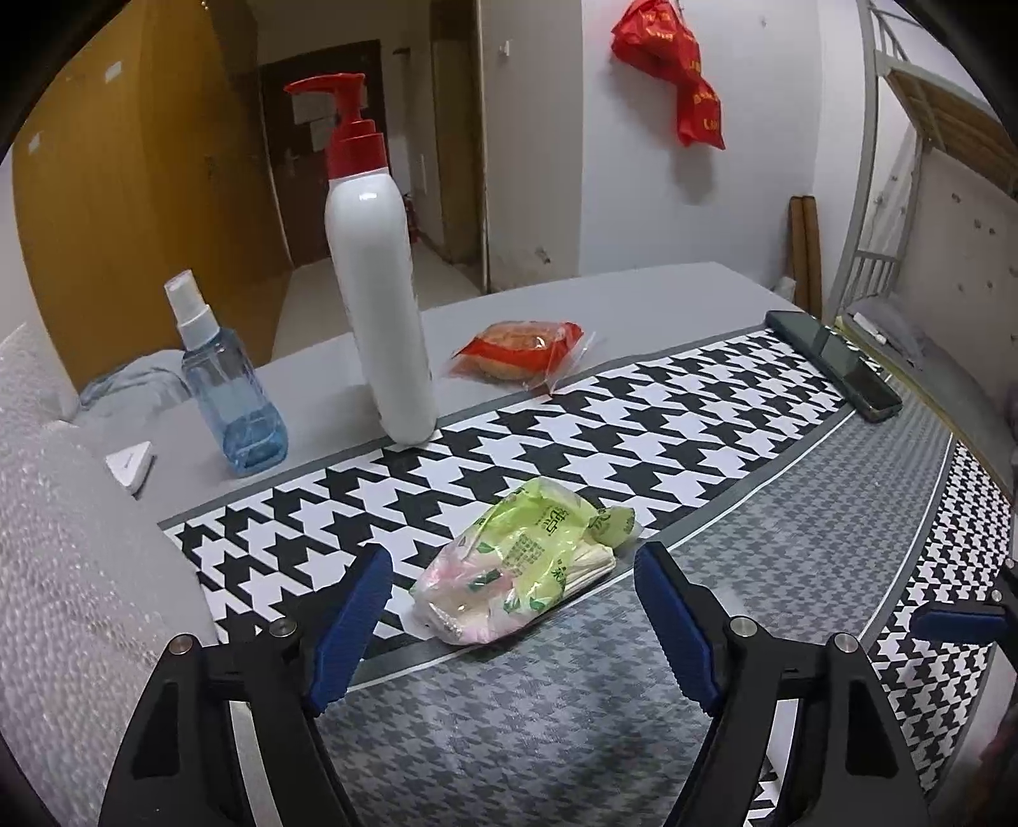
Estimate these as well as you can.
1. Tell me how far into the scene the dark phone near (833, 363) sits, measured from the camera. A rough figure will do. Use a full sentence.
The dark phone near (833, 363) is at a depth of 262 mm.
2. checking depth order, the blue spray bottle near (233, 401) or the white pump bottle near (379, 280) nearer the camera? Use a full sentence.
From the camera's viewpoint, the closer of the blue spray bottle near (233, 401) and the white pump bottle near (379, 280) is the white pump bottle.
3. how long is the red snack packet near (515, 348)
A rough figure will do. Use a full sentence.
Measured end to end, the red snack packet near (515, 348) is approximately 75 mm.
